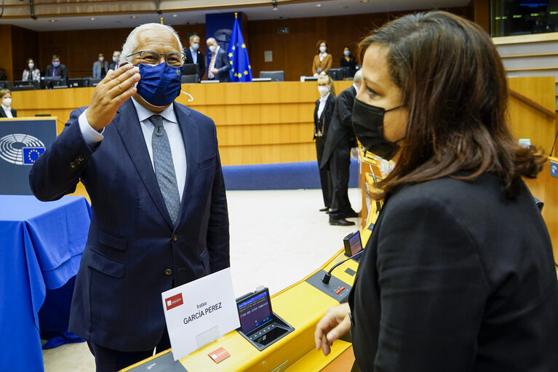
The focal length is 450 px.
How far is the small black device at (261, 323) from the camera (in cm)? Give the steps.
Edge pixels: (242, 295), (274, 343)
Physical size across the line of sight ~ 16.1 cm
Apparent size = sqrt((274 - 242)**2 + (343 - 295)**2) = 58 px
Depth = focal length * physical size / apparent size = 450 * 16.1 / 58 = 124.9 cm
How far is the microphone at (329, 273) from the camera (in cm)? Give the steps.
Edge pixels: (323, 282), (363, 249)
Physical size across the line of sight ~ 18.8 cm
Apparent size = sqrt((363 - 323)**2 + (282 - 249)**2) = 52 px
Depth = focal length * physical size / apparent size = 450 * 18.8 / 52 = 162.7 cm
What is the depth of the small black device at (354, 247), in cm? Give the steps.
Edge pixels: (352, 232), (358, 260)
Physical size across the line of sight ~ 11.9 cm
Apparent size = sqrt((358 - 352)**2 + (260 - 232)**2) = 29 px
Depth = focal length * physical size / apparent size = 450 * 11.9 / 29 = 184.7 cm
